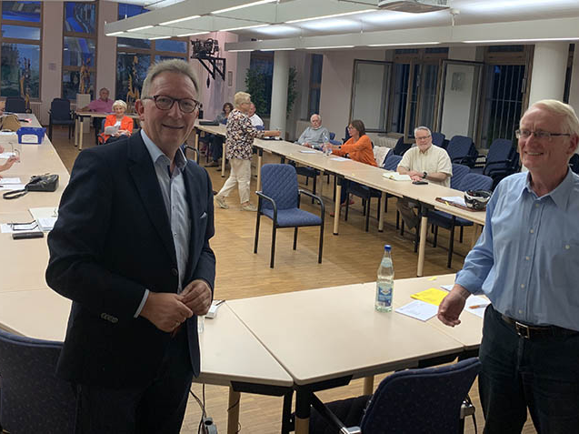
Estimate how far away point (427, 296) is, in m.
3.254
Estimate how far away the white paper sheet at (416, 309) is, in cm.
304.0
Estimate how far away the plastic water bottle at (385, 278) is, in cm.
301.6
